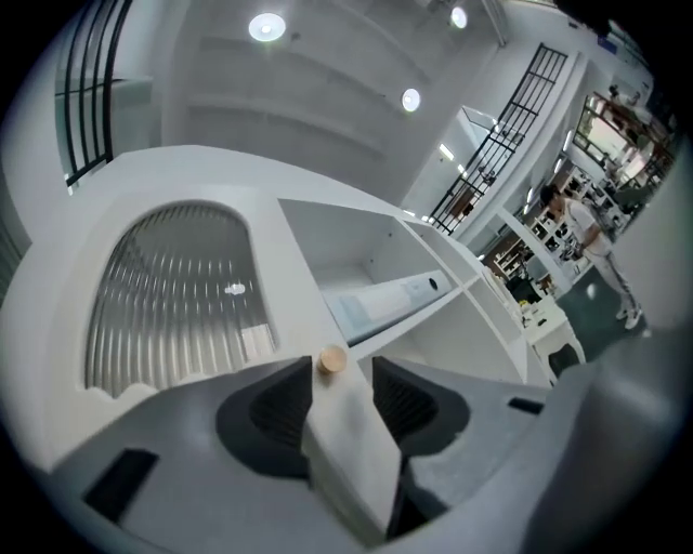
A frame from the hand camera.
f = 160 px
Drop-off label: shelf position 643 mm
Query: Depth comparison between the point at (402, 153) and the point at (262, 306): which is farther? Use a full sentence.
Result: Of the point at (402, 153) and the point at (262, 306), the more distant from the viewpoint is the point at (402, 153).
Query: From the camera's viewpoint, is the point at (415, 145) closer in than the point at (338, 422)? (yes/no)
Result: no
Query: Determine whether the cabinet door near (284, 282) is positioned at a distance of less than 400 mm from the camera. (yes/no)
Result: yes
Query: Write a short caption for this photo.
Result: A gripper's black fingers close in on a knob on a white cabinet in a bright, high-ceilinged room.
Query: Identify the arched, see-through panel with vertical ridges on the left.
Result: It is a ribbed, translucent panel set into a white cabinet door.
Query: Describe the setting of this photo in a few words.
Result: A large indoor workspace with an upper level
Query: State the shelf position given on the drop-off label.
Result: 643 mm
